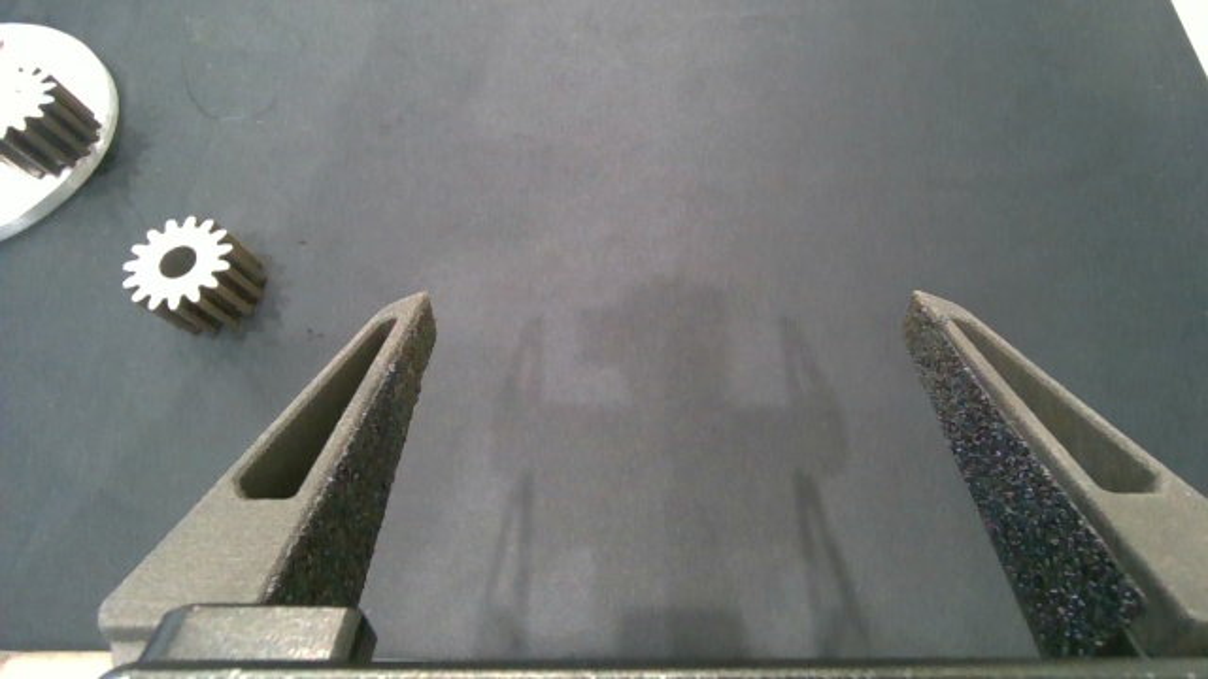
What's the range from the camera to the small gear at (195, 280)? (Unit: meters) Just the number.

0.234

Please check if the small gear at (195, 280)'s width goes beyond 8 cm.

No.

